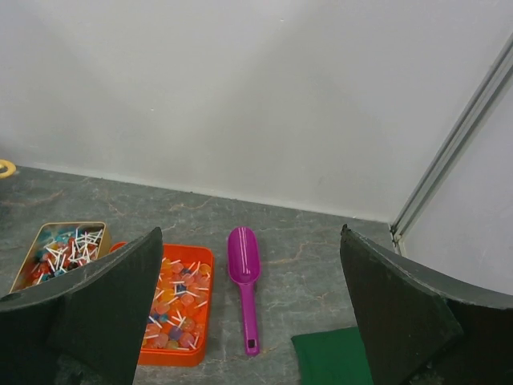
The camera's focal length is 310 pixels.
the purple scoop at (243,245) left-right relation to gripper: Left.
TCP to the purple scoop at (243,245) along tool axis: 22.5 cm.
